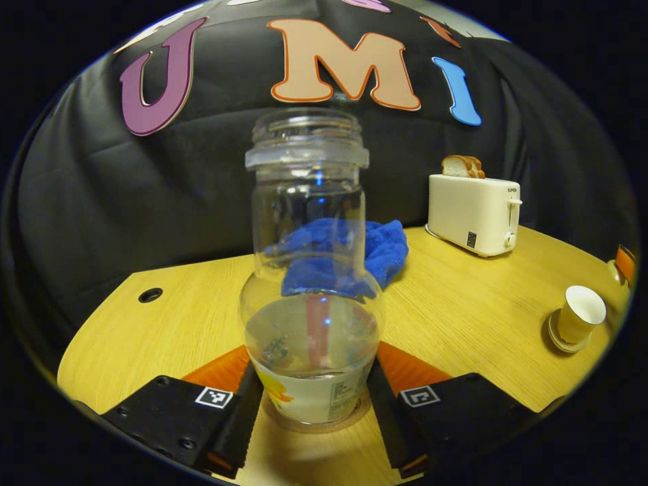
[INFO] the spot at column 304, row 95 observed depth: 11.8 inches
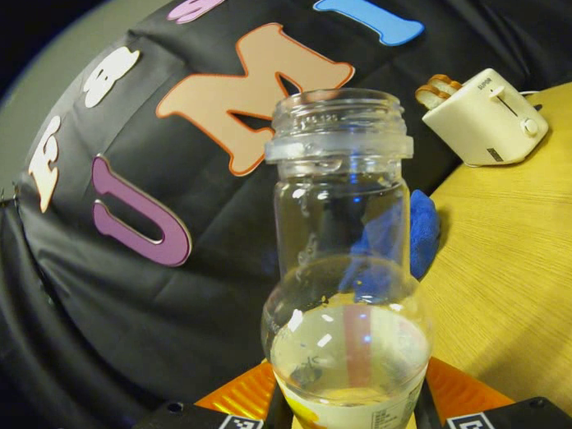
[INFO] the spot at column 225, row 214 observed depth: 20.6 inches
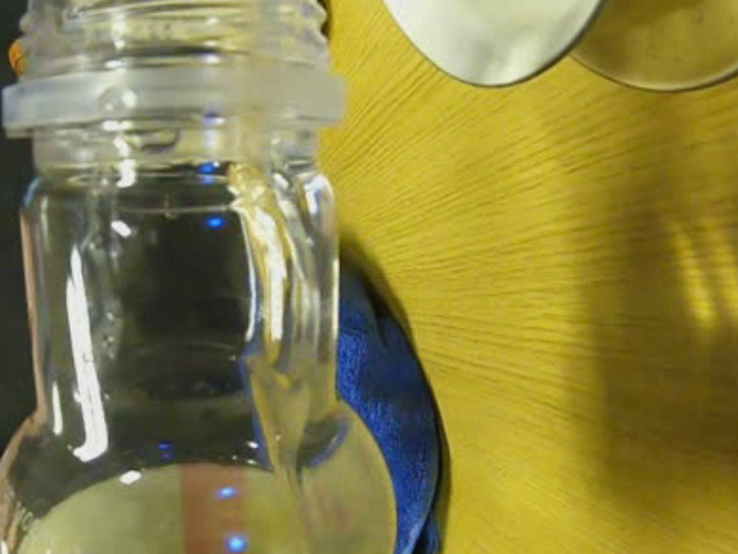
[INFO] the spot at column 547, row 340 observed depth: 9.6 inches
